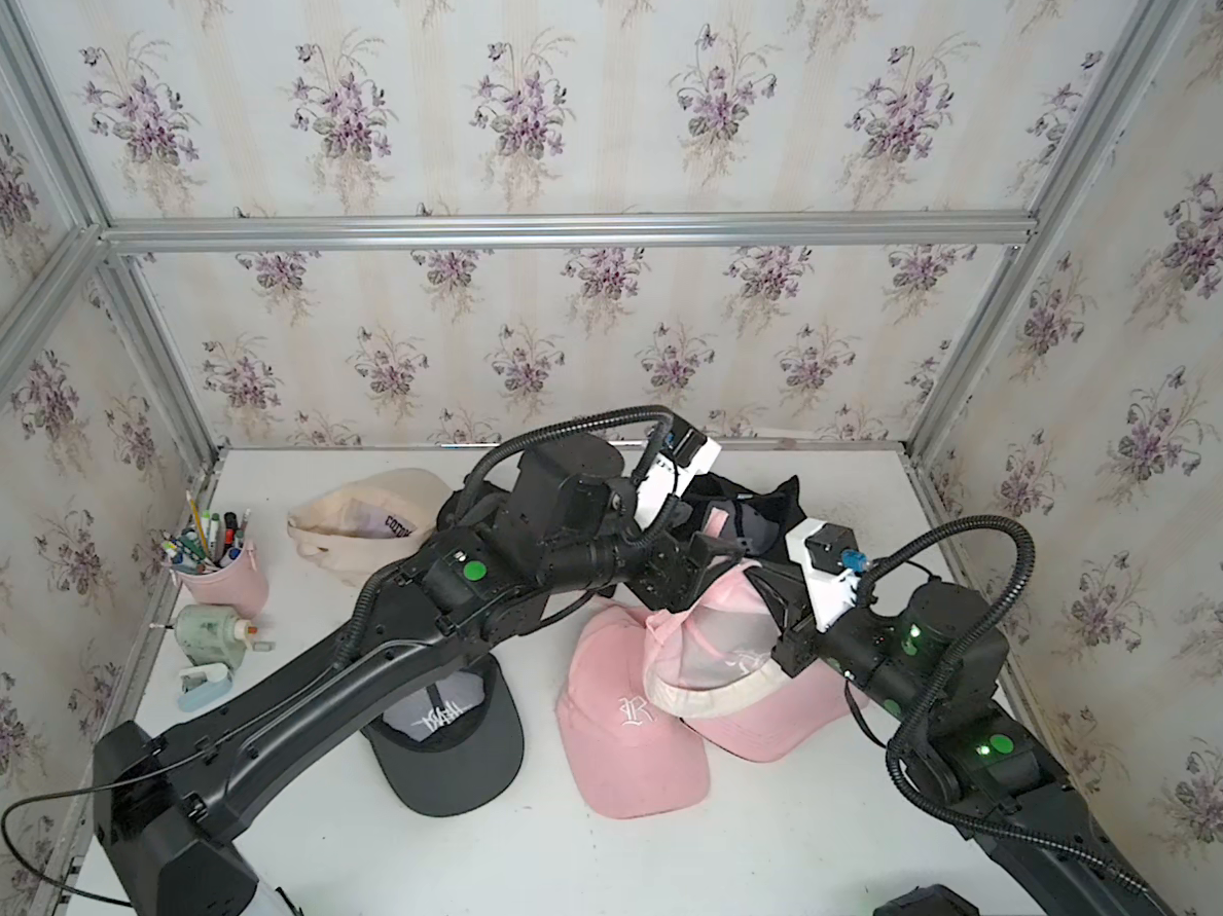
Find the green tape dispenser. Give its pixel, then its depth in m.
(211, 635), 0.925 m
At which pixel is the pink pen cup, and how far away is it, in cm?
(211, 556), 99.0 cm
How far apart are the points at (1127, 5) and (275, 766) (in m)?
1.104
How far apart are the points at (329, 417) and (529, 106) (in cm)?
57.3
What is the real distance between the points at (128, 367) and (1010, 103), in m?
1.192
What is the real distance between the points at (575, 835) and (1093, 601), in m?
0.693
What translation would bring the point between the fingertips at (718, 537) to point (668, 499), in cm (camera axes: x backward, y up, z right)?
-0.1, 3.4, -4.5
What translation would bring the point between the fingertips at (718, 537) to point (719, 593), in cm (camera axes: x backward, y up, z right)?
-7.8, -5.8, 1.9
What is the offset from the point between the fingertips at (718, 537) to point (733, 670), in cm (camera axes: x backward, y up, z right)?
-13.6, -14.6, 4.8
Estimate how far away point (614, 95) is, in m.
0.881
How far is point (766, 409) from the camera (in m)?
1.252
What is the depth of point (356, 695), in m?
0.457
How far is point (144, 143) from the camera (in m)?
0.899
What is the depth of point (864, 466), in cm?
124.5
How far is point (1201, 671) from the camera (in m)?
0.776
